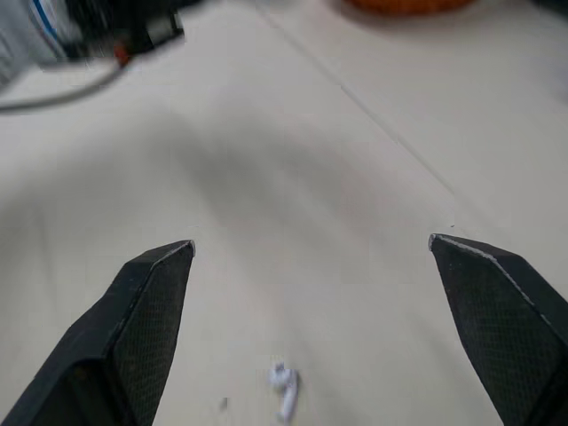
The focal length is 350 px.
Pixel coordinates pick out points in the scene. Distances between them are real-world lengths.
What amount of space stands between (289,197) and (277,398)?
15.3cm

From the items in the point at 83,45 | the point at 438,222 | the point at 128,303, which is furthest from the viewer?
the point at 438,222

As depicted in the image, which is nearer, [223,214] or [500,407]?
[500,407]

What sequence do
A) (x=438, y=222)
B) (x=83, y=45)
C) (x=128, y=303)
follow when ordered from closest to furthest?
(x=128, y=303)
(x=83, y=45)
(x=438, y=222)

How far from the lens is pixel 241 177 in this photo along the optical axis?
12.27 inches

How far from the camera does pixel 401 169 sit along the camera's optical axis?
30.2 cm

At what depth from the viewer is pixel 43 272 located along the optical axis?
27.6cm

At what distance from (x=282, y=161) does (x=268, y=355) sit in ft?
0.564

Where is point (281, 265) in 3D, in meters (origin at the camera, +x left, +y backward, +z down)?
(0.003, -0.256, 0.037)

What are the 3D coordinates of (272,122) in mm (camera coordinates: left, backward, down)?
(13, -353, -95)

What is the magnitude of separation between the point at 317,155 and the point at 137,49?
0.170 meters

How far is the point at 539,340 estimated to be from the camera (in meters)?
0.060

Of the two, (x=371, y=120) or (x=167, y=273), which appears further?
(x=371, y=120)

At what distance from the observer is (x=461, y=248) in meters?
0.087

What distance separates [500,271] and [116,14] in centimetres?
21.6

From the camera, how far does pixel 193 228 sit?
11.19 inches

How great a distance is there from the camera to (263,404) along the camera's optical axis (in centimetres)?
20.2

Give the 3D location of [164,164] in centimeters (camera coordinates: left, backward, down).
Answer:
(11.5, -33.0, -4.8)

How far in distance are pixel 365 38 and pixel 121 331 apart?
45.6cm

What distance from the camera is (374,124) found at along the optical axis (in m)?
0.338

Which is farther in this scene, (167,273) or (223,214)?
(223,214)

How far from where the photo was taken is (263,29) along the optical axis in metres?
0.461
